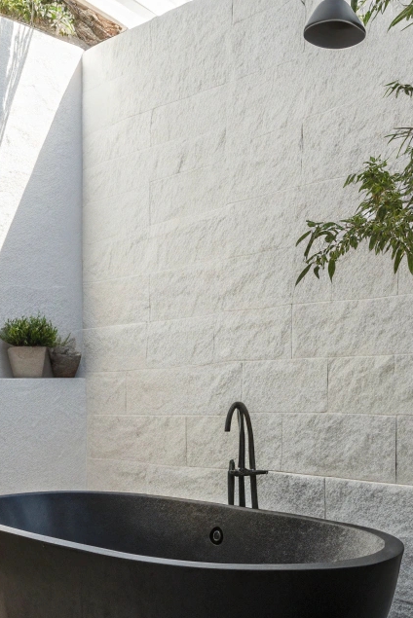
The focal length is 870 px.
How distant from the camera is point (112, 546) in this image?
11.1ft

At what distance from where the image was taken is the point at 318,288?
3.39 metres

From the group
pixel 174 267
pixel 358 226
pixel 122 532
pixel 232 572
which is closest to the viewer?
pixel 232 572

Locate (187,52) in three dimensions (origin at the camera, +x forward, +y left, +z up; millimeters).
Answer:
(4045, 90, 1178)

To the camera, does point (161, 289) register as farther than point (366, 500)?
Yes

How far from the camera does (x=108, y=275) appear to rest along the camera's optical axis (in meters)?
4.39

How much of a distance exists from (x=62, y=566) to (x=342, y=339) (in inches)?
56.2

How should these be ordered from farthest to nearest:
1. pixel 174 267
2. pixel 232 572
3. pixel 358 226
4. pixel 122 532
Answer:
pixel 174 267
pixel 122 532
pixel 358 226
pixel 232 572

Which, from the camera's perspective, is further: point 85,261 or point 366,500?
point 85,261

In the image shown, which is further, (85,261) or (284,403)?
(85,261)

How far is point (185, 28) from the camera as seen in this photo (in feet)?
13.3

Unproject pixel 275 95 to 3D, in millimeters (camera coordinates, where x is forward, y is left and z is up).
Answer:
(3641, -282, 878)

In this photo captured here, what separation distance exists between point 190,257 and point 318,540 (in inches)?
63.5

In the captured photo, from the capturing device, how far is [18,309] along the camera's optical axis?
425 cm

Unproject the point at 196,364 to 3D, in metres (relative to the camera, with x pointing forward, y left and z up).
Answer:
(3.86, 0.05, -0.25)

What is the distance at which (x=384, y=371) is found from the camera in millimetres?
3147

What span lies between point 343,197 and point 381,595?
162 centimetres

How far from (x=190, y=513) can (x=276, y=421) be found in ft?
1.82

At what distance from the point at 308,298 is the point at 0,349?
5.30 ft

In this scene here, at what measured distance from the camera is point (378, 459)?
314 centimetres

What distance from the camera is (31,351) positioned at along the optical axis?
13.7ft

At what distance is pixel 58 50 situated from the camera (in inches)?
179

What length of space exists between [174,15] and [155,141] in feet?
1.92
